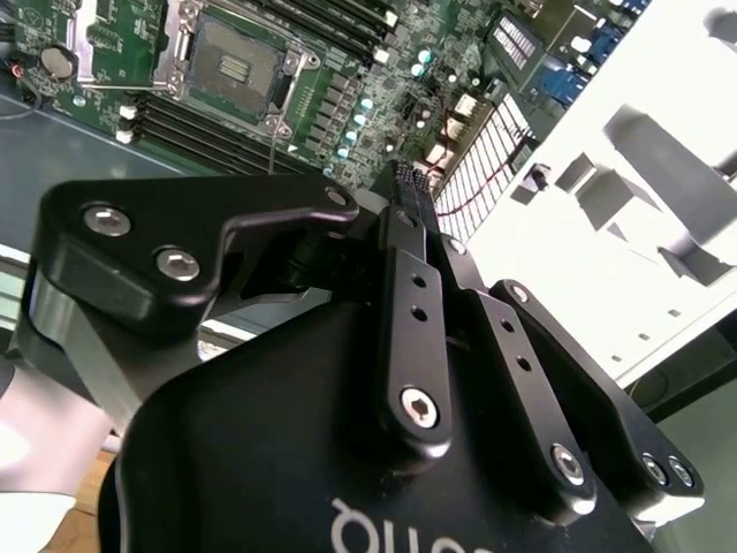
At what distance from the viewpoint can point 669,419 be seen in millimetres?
1855

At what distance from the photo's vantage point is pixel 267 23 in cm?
29.4

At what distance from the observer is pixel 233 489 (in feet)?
0.181

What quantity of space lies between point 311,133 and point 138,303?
28.7 cm

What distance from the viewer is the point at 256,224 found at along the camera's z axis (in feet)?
0.314

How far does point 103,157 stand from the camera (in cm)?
33.1

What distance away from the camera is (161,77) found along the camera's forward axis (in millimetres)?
308

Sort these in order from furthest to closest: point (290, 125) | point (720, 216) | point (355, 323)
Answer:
point (290, 125)
point (720, 216)
point (355, 323)

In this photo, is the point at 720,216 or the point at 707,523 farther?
the point at 707,523

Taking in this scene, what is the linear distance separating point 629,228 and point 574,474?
1.252 feet

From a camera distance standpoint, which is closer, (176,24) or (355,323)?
(355,323)

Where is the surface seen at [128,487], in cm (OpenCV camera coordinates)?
(-2.9, 2.6, 5.4)

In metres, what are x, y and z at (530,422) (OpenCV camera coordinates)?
(0.028, 0.025, 0.078)

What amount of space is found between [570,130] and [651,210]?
0.716 feet

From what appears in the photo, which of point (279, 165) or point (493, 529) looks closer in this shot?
point (493, 529)

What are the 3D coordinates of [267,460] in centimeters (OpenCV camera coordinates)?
(-1.3, 2.4, 6.0)

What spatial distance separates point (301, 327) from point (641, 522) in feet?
0.257

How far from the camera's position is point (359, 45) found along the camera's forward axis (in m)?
0.298

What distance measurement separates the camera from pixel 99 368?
2.85 inches

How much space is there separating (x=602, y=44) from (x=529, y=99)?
0.036 m

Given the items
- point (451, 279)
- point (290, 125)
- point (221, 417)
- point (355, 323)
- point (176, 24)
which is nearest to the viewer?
point (221, 417)

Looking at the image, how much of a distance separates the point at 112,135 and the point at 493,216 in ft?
0.989

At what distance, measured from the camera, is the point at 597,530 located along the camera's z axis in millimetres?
77
